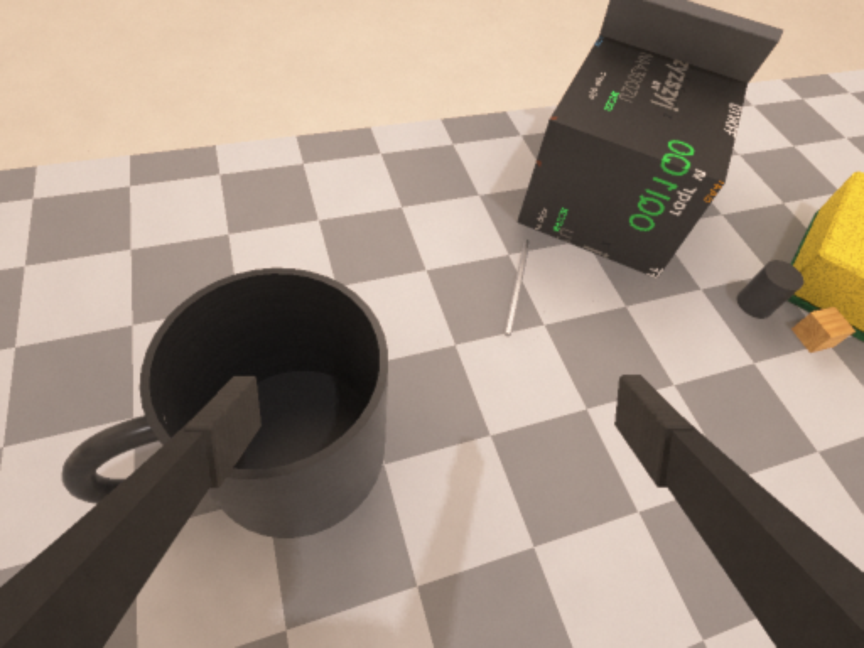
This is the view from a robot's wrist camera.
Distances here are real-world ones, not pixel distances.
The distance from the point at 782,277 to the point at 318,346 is 26cm.
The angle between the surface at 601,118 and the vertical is 90 deg.
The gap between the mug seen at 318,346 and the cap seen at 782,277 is 23cm.
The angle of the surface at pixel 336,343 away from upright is 0 deg.
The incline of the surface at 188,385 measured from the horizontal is 90 deg.
